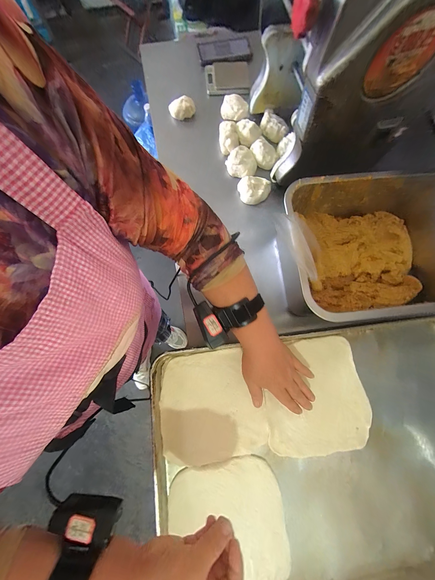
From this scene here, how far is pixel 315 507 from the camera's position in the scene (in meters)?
0.358

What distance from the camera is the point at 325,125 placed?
0.361 metres

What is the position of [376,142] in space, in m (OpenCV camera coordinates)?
(0.340, -0.315, 0.455)

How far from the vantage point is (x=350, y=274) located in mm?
485

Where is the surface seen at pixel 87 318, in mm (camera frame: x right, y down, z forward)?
(-123, 27, 202)

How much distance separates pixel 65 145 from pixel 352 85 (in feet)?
1.268

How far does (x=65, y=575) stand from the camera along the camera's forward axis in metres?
0.205

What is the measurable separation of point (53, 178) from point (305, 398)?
43.6 cm

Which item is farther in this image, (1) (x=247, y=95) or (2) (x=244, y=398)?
(1) (x=247, y=95)

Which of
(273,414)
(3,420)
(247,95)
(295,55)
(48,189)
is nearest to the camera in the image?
(48,189)

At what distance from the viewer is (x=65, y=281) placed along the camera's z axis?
0.565 ft

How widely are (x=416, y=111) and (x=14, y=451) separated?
29.92 inches

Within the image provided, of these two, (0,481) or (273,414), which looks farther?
(273,414)

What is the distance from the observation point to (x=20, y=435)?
7.34 inches

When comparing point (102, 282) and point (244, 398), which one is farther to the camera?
point (244, 398)

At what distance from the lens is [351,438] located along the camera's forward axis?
1.241 ft

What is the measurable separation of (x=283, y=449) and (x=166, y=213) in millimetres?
428

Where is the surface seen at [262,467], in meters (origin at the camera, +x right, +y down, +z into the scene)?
(0.078, 0.309, 0.370)

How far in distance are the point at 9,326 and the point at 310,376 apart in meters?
0.411

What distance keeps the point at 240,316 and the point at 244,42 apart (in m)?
0.888

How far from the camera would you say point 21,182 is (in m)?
0.139

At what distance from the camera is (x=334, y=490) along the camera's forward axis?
36.5 centimetres

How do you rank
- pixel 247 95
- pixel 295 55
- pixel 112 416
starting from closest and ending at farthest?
pixel 295 55 → pixel 247 95 → pixel 112 416
